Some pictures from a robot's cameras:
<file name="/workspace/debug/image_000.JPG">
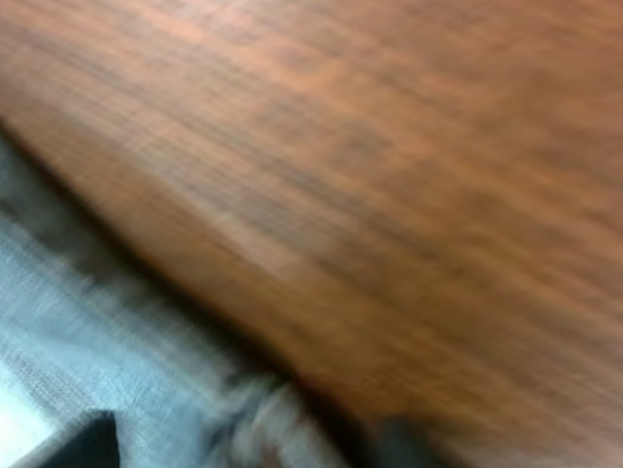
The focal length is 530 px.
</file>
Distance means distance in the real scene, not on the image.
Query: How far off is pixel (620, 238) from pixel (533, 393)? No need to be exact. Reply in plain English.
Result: From pixel (533, 393) to pixel (620, 238) it is 3 cm.
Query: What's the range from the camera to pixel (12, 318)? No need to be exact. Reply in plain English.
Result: Measured from the camera, pixel (12, 318) is 12 cm away.
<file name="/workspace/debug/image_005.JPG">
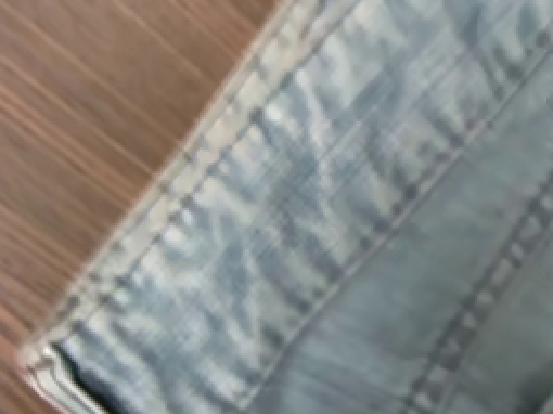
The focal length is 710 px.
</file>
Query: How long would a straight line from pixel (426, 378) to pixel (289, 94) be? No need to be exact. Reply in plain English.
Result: The estimated distance from pixel (289, 94) to pixel (426, 378) is 8 cm.
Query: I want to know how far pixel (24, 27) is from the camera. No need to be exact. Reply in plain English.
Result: Relative to the camera, pixel (24, 27) sits at a depth of 17 cm.
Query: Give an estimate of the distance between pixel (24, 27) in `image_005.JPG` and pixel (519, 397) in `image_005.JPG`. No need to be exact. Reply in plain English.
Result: The vector from pixel (24, 27) in `image_005.JPG` to pixel (519, 397) in `image_005.JPG` has a length of 16 cm.
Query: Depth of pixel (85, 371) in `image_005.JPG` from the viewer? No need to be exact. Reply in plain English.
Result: In camera coordinates, pixel (85, 371) in `image_005.JPG` has a depth of 19 cm.
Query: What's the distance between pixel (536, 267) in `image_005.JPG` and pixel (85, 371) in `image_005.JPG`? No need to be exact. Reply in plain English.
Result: The 3D distance between pixel (536, 267) in `image_005.JPG` and pixel (85, 371) in `image_005.JPG` comes to 12 cm.
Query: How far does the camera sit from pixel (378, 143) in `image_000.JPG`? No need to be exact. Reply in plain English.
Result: The distance between the lens and pixel (378, 143) in `image_000.JPG` is 9 cm.
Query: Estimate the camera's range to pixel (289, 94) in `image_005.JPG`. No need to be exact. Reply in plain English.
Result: The depth of pixel (289, 94) in `image_005.JPG` is 18 cm.
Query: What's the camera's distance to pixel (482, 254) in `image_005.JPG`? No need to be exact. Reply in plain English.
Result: Pixel (482, 254) in `image_005.JPG` sits 18 cm from the camera.
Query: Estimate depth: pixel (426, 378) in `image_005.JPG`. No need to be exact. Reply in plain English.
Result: The camera sees pixel (426, 378) in `image_005.JPG` at a depth of 19 cm.
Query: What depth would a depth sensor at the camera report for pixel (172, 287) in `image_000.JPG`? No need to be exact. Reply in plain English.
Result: The distance between the lens and pixel (172, 287) in `image_000.JPG` is 11 cm.
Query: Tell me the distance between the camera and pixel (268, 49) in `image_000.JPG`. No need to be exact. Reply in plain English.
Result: The depth at pixel (268, 49) in `image_000.JPG` is 9 cm.
